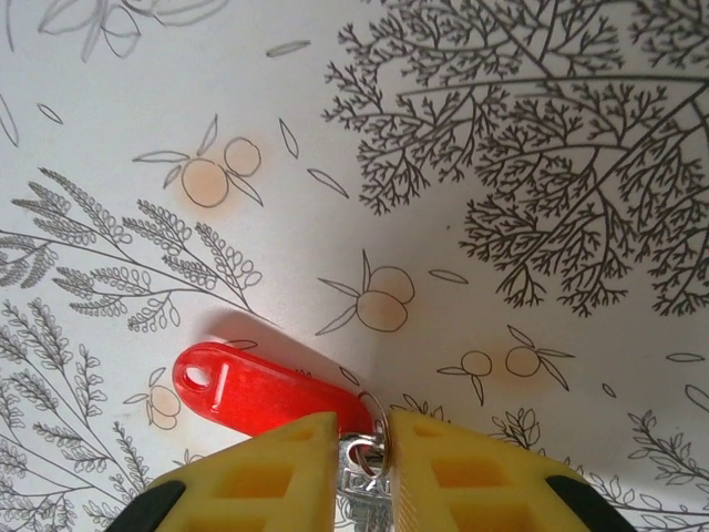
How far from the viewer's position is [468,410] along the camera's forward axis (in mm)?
93

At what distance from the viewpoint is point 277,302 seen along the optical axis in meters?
0.099

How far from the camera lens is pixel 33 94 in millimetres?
101

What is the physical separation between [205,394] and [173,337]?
1.6 centimetres

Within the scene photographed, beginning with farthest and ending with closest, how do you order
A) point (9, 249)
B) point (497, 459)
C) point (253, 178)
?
point (9, 249) → point (253, 178) → point (497, 459)

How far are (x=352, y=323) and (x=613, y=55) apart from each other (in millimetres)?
69

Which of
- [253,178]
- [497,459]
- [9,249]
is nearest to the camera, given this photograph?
[497,459]

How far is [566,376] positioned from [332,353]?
0.161ft

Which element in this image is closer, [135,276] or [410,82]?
[410,82]

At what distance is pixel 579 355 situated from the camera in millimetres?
84

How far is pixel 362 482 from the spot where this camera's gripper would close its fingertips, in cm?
2.0

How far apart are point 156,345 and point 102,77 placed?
0.212 ft

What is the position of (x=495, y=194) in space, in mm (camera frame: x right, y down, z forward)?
(26, -13, 81)

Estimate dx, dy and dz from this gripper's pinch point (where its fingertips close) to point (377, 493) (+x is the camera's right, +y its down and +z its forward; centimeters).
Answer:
(0.4, 2.0, 1.1)

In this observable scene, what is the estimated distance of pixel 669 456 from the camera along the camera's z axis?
0.279 feet

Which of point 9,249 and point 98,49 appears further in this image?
point 9,249

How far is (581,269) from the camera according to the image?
0.081 meters

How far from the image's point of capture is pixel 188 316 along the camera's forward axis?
106 millimetres

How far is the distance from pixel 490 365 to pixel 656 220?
0.041 m

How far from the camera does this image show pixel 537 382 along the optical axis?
0.088m

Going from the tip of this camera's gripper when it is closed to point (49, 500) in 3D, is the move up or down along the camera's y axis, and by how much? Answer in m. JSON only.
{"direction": "down", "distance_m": 0.040}

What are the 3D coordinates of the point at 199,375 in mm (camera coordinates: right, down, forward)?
(-39, 27, 107)

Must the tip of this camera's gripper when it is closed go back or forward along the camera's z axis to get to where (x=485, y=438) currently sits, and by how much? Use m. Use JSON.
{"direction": "back", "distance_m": 0.018}

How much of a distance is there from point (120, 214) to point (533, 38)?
9.6cm

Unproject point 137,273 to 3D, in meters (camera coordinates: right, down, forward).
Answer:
(-0.054, 0.002, 0.107)

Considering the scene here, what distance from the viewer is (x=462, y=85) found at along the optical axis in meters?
0.078

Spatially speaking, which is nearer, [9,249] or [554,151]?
[554,151]
